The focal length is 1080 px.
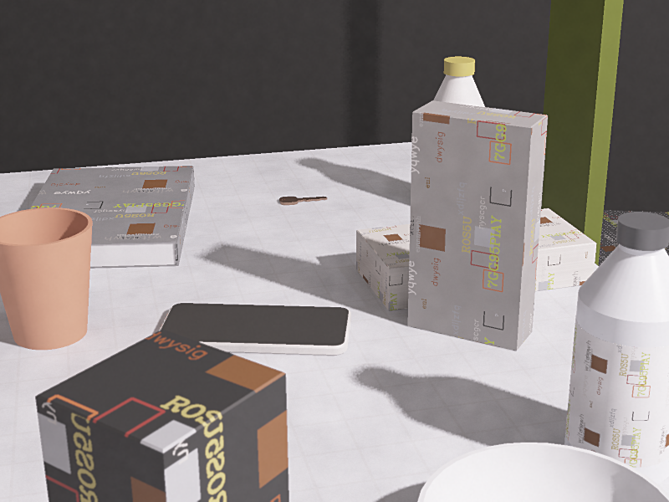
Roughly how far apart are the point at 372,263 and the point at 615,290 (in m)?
0.322

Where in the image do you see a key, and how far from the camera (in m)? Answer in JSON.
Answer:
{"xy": [297, 200], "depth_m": 1.136}

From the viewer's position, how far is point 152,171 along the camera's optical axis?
45.62 inches

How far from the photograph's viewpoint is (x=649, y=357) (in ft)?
2.058

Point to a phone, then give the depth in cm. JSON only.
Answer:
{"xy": [263, 327], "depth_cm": 84.9}

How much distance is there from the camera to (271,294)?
92.7cm

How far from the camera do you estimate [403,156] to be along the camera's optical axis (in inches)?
50.52

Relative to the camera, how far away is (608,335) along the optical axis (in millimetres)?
630

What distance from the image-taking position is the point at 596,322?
0.634 metres

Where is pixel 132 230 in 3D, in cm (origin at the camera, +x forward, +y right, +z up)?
(100.0, -18.7, 1.9)

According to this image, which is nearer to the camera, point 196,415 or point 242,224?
point 196,415

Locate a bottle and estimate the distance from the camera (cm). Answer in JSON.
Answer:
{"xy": [625, 351], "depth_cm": 62.8}

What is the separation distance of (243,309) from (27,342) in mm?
171

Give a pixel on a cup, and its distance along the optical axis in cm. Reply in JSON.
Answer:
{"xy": [46, 275], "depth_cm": 80.2}

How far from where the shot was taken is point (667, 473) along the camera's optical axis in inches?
26.41

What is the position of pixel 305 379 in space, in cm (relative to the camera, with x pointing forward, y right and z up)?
(78.9, -2.1, -9.4)

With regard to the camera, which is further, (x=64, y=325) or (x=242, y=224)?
(x=242, y=224)

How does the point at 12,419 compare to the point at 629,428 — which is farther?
the point at 12,419

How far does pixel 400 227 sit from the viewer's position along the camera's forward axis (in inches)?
37.84

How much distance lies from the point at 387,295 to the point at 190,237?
0.248 m

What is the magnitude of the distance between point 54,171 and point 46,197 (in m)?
0.086
